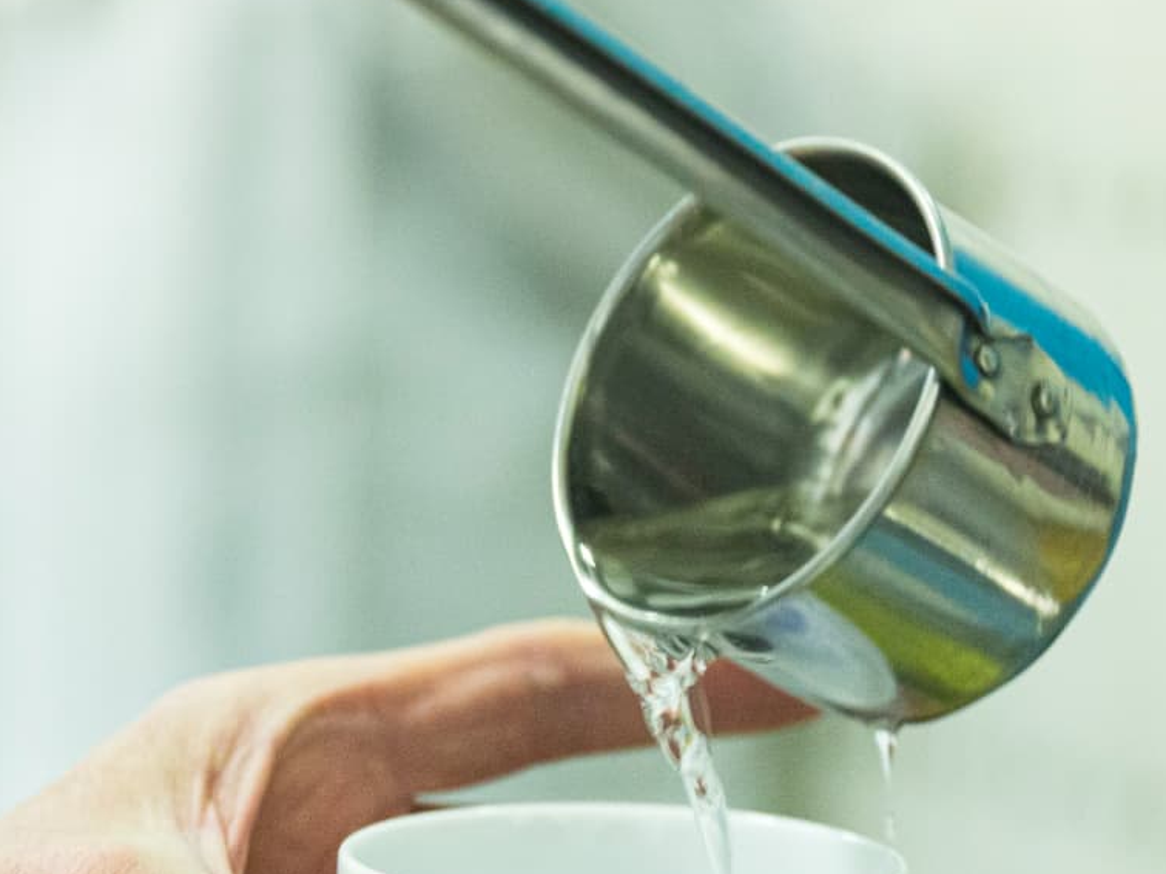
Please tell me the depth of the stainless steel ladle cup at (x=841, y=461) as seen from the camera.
around 66.6cm
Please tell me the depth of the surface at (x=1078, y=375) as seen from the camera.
around 61.6cm
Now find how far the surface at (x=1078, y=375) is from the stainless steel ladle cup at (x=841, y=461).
around 6.0cm
